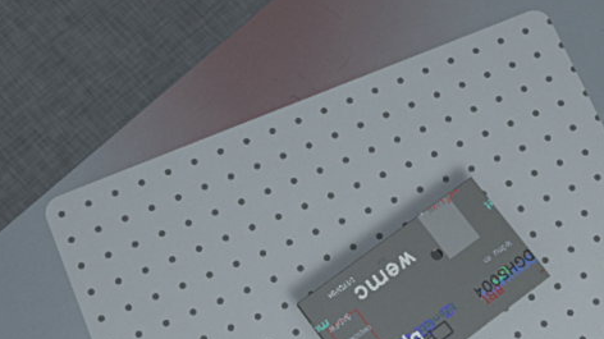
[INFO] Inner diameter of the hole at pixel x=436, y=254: 0.3 inches
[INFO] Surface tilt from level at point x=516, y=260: 0°
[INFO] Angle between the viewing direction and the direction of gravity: 16°
